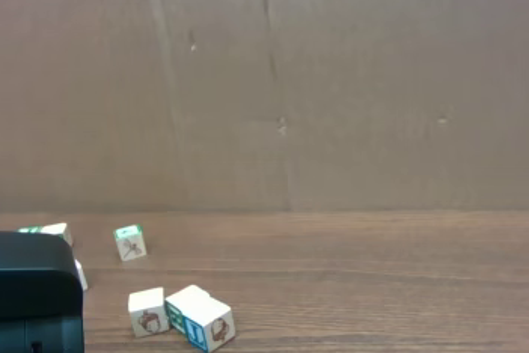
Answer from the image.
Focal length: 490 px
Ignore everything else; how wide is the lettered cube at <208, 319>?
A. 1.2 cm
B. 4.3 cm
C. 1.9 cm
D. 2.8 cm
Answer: B
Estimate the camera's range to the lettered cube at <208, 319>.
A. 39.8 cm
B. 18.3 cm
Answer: A
